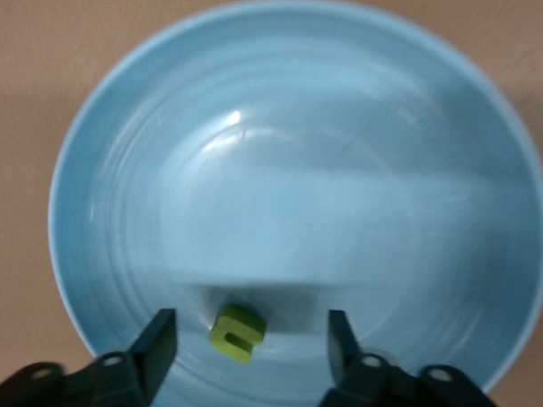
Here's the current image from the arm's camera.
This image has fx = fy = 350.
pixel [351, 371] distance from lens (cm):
10.7
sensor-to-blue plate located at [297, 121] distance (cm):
14.4
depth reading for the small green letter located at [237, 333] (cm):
16.7
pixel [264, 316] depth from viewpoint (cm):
17.2
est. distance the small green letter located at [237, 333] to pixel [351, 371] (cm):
7.4
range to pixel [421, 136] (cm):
13.7
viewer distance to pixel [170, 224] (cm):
16.3
